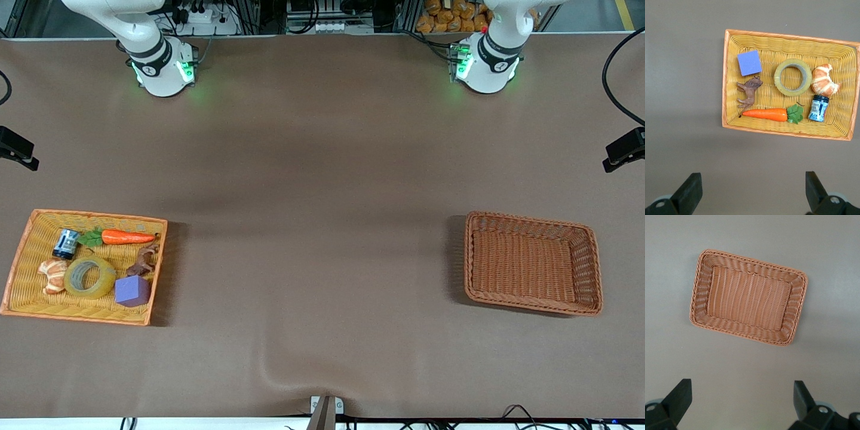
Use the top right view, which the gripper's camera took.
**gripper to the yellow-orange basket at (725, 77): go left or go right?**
left

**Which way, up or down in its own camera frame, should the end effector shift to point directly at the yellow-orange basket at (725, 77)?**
up

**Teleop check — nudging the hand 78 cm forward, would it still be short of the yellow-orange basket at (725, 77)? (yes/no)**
no

